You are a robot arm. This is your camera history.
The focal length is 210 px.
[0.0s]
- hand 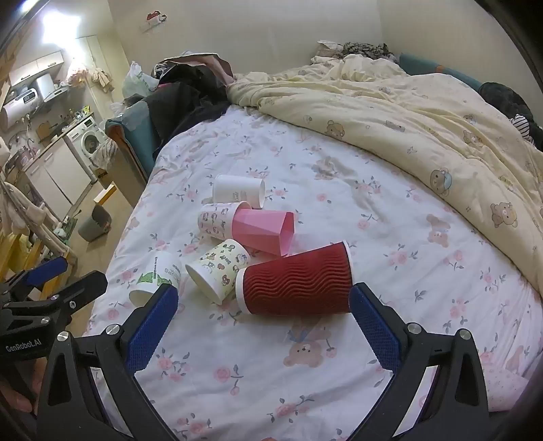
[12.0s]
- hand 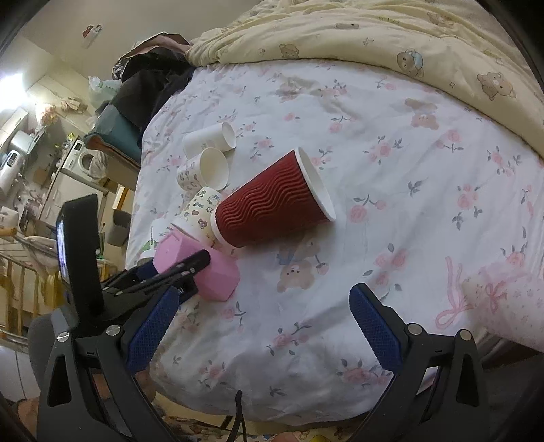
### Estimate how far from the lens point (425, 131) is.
The camera is 7.5in from point (425, 131).

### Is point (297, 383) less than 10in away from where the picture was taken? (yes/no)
yes

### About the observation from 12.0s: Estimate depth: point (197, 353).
9.3in.

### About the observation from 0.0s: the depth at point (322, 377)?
7.0in from the camera.

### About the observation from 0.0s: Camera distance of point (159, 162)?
Estimated at 22.2in.

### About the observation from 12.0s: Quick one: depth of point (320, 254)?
About 8.7in.

